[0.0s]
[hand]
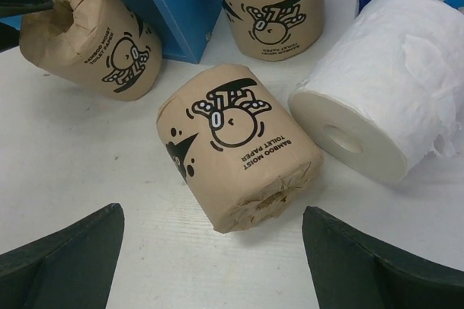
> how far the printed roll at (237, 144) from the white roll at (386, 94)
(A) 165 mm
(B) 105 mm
B
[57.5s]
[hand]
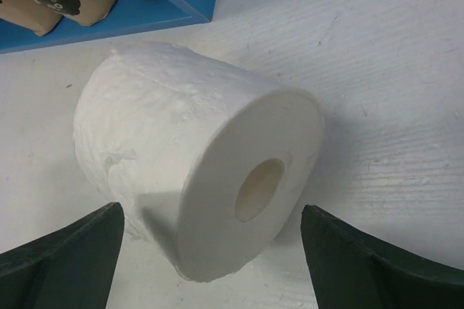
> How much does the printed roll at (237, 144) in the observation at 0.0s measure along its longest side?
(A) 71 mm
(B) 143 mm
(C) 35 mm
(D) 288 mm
B
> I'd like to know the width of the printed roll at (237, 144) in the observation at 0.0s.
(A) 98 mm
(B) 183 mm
A
